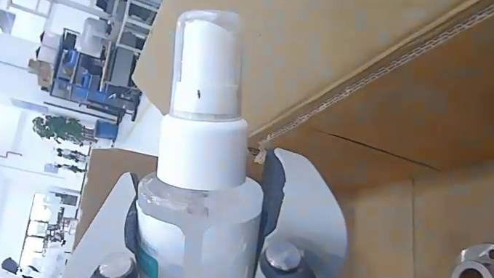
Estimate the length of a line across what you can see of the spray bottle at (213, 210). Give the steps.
Physical size: about 3.6 cm
Edges: (137, 210), (261, 210)
Size in the image = 261 - 137 = 124 px
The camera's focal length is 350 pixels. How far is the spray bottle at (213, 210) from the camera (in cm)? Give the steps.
Depth = focal length * physical size / size in the image = 350 * 3.6 / 124 = 10.2 cm
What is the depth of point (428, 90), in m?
0.17
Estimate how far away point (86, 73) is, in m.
5.73
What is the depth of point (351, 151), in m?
0.27
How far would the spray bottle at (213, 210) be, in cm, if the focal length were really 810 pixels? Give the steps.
Depth = focal length * physical size / size in the image = 810 * 3.6 / 124 = 23.5 cm
